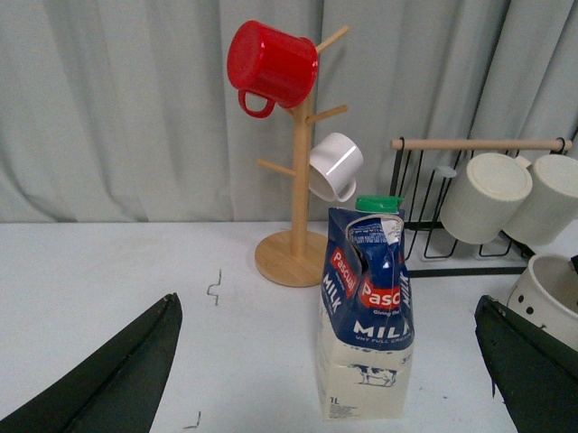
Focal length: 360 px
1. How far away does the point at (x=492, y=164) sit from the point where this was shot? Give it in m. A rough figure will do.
Around 0.43m
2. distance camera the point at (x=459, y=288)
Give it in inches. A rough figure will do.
Around 19in
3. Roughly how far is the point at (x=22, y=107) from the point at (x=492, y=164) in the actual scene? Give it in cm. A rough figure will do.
Around 61cm
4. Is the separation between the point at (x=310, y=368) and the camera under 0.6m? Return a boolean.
True
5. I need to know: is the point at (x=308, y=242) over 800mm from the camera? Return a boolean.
False
